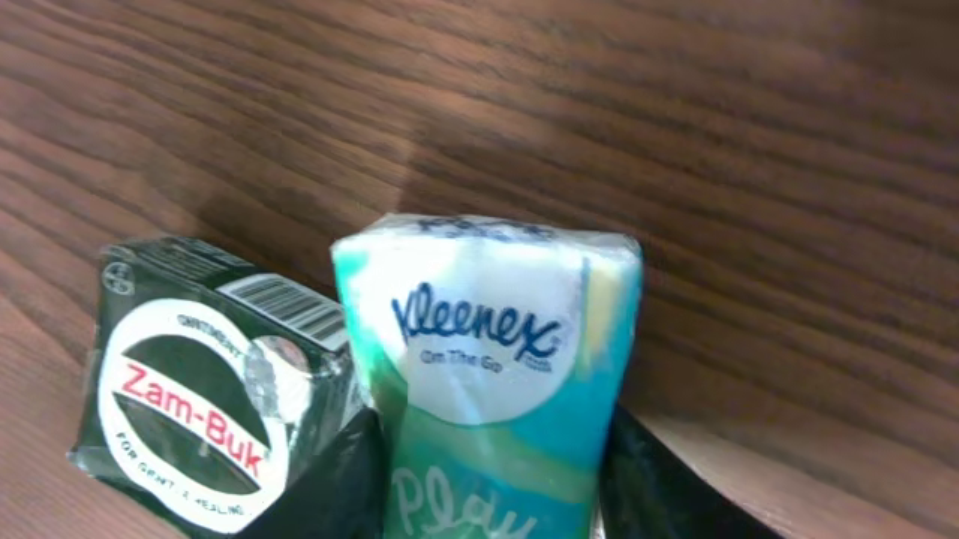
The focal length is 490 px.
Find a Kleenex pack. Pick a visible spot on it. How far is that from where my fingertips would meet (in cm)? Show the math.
Where the fingertips would meet: at (474, 446), depth ≈ 9.5 cm
Kleenex pack: at (487, 345), depth ≈ 7.5 cm
Ahead = object depth − fingertip depth = 7.5 − 9.5 = -2.0 cm
Right of the fingertips ≈ 0.2 cm
Down from the fingertips ≈ -2.3 cm
Total distance = √(ahead² + right² + down²) = √((-2.0)² + 0.2² + (-2.3)²) = 3.1 cm
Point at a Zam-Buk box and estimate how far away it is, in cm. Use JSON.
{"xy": [203, 391], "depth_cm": 10.7}
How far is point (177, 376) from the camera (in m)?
0.109
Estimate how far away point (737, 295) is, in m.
0.091
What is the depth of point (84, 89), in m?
0.135
